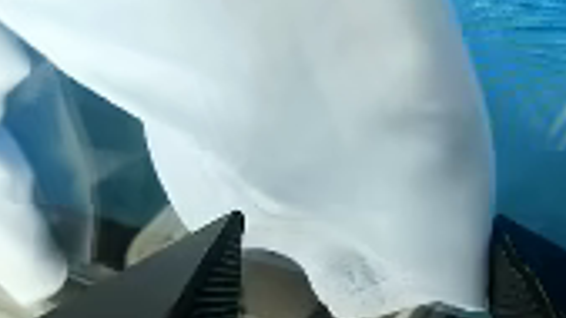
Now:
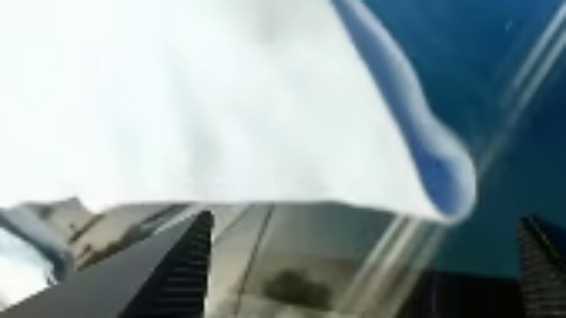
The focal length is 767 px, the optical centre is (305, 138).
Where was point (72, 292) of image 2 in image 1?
on the gripper
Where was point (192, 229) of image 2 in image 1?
on the gripper
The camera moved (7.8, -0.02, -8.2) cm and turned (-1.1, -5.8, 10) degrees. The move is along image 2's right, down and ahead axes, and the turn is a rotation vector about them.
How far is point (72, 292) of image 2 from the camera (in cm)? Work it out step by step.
Match in image 1: it moves with the camera, so can't triangulate
Depth by eye ≈ 12.9 cm
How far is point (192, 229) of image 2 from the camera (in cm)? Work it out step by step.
Match in image 1: it moves with the camera, so can't triangulate
Depth by eye ≈ 15.3 cm
